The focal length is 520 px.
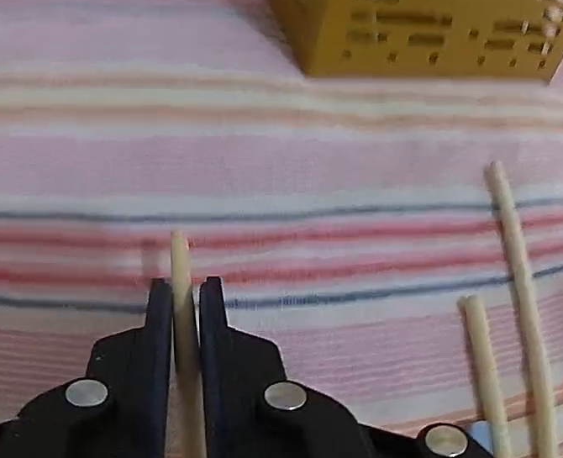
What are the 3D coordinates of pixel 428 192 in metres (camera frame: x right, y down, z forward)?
(0.055, -0.012, 0.187)

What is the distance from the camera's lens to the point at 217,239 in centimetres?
16.1

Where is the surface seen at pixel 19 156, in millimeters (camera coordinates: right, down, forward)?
(-90, -24, 162)

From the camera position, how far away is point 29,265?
0.464ft

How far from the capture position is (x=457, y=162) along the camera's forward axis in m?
0.20

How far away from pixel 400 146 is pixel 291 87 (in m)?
0.05

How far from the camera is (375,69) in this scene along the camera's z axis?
0.728 ft

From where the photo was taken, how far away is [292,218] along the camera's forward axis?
17.0cm

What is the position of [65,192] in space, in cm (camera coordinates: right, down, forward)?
(-7.0, -1.1, 15.8)

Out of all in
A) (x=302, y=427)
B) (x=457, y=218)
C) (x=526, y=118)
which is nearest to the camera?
(x=302, y=427)

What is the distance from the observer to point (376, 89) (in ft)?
0.72

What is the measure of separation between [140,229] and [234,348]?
0.08 meters

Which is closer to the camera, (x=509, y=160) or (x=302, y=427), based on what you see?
(x=302, y=427)

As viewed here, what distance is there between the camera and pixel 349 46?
0.21 m

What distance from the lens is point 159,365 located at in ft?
0.28

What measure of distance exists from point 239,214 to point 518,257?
10.1 centimetres

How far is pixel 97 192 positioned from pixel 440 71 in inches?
6.54

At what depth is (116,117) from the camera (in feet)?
0.59

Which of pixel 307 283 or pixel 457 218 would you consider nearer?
pixel 307 283

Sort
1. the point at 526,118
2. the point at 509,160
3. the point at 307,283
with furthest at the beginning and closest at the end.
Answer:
the point at 526,118
the point at 509,160
the point at 307,283

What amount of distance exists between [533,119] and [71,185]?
0.681 feet

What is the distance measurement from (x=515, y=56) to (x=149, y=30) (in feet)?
0.59

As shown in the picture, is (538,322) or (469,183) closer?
(538,322)
